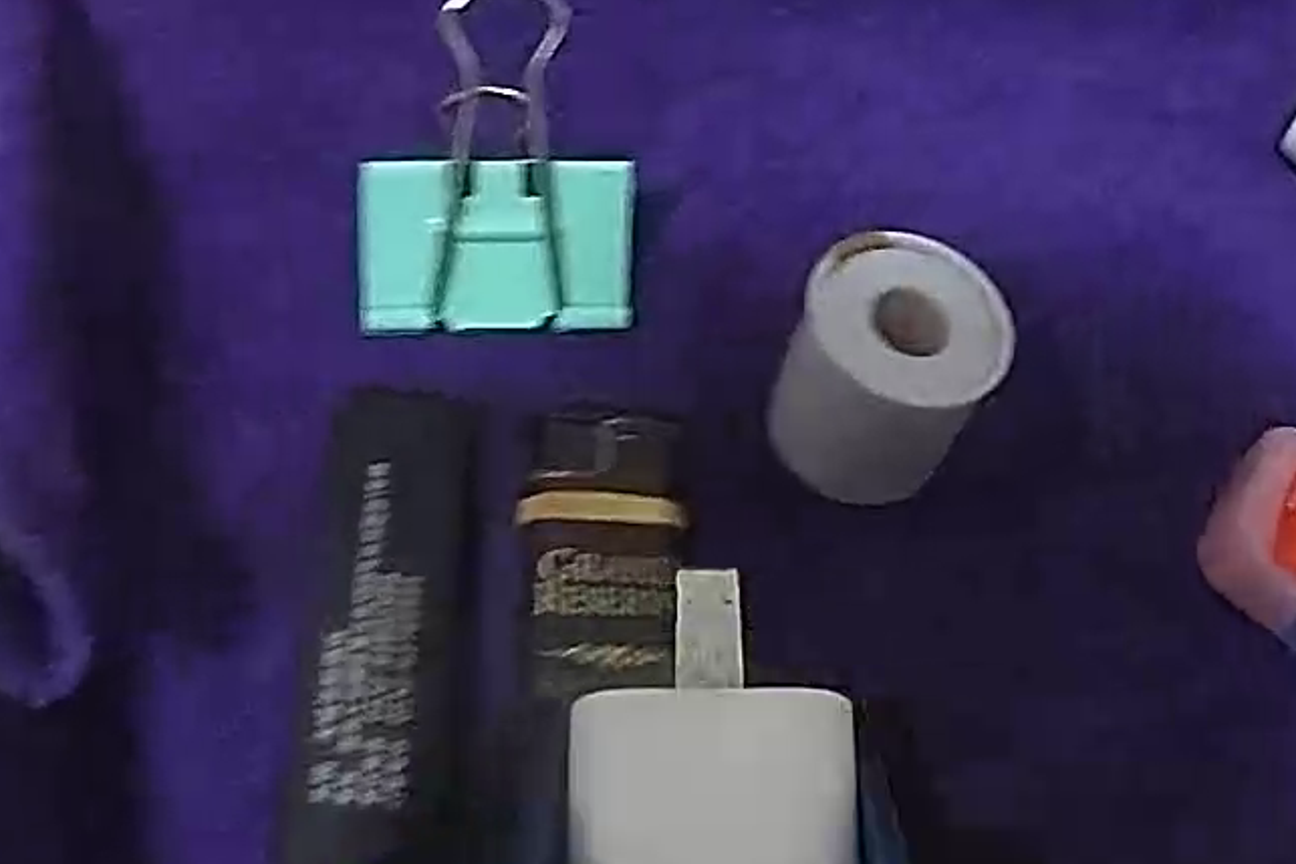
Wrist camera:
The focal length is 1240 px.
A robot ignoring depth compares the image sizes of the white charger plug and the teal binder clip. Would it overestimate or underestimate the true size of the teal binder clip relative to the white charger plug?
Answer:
underestimate
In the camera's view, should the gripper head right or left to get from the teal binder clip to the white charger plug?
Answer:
right
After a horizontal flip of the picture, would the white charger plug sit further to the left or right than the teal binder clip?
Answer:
left
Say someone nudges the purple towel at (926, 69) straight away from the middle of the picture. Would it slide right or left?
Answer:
right
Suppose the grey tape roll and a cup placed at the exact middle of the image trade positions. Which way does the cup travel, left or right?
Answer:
right
